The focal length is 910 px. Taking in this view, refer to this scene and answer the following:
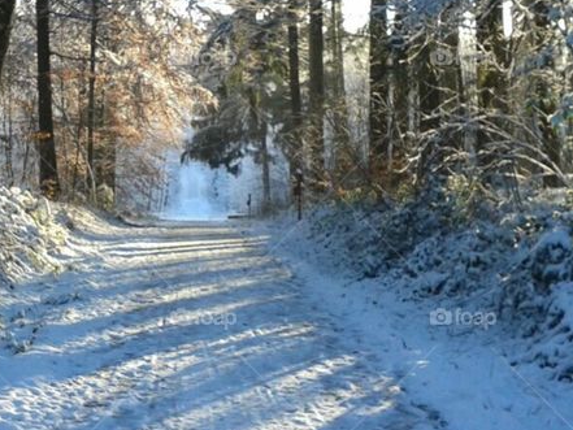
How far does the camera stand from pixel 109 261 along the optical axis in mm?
14452

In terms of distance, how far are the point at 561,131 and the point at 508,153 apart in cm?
193

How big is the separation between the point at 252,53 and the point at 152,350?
1781 centimetres

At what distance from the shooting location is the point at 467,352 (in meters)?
8.43

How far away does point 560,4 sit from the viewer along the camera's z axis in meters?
9.17

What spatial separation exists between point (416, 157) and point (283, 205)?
892 inches

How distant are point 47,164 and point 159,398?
50.2 feet

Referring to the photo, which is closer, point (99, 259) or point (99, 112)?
point (99, 259)

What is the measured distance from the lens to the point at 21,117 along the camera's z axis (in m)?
29.7

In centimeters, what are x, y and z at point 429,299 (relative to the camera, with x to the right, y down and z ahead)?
(157, 93, 1054)

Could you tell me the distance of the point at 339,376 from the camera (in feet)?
25.4

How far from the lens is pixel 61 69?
24961mm

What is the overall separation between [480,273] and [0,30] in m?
7.67

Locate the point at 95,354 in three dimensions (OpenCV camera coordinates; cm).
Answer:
(-174, 127, 826)

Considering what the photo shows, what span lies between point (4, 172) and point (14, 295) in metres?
12.6

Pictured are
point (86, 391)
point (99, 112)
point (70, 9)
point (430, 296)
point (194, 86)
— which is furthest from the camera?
point (99, 112)

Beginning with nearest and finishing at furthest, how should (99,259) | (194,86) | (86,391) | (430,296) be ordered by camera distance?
(86,391) → (430,296) → (99,259) → (194,86)

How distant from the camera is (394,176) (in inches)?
602

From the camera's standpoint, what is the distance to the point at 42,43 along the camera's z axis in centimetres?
2052

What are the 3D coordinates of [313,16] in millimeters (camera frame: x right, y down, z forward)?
(681, -4989, 22699)

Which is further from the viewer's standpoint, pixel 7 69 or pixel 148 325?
pixel 7 69

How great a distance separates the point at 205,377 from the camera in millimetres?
7484
